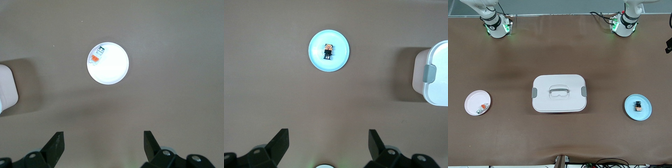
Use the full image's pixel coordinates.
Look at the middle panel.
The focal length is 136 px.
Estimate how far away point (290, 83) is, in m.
0.662
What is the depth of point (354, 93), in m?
0.663
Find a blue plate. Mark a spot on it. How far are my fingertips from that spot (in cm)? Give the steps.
Where the fingertips would meet: pixel (328, 136), depth ≈ 16.4 cm
Blue plate: pixel (341, 57), depth ≈ 63.0 cm
Ahead = object depth - fingertip depth = 63.0 - 16.4 = 46.6 cm
Right of the fingertips ≈ 3.2 cm
Down from the fingertips ≈ -19.2 cm
Straight-line distance = √(ahead² + right² + down²) = √(46.6² + 3.2² + (-19.2)²) = 50.5 cm
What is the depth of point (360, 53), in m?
0.632
